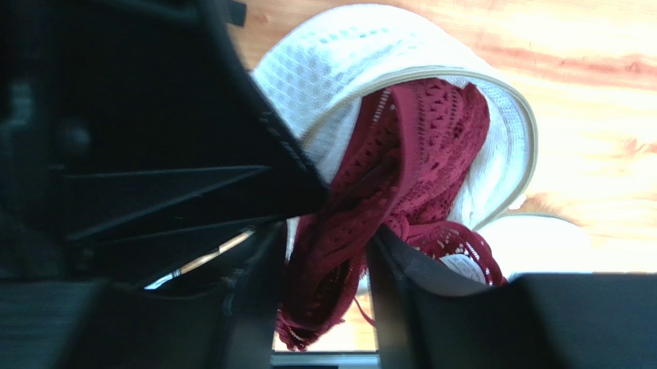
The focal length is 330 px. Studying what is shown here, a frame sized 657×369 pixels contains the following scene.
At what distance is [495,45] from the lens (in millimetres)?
221

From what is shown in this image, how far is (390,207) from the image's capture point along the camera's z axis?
0.342ft

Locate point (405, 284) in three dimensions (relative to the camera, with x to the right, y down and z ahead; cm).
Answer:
(1.9, 2.4, 7.7)

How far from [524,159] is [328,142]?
0.09m

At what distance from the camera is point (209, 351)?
0.07 metres

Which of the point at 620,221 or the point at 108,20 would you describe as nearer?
the point at 108,20

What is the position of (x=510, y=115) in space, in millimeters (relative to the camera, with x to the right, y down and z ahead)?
(71, -26, 125)

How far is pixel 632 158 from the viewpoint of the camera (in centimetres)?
25.7

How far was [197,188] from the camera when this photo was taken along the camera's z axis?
0.237 ft

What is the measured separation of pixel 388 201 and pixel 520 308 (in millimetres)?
66

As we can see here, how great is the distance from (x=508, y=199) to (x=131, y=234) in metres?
0.15

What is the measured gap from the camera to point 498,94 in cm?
11.5

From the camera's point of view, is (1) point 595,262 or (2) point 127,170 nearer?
(2) point 127,170

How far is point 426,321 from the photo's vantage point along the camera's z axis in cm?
6.1

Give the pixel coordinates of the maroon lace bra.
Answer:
(416, 153)

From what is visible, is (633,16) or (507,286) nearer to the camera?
(507,286)

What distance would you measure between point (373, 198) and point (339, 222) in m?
0.01

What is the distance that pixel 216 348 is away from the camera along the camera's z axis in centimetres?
6.8
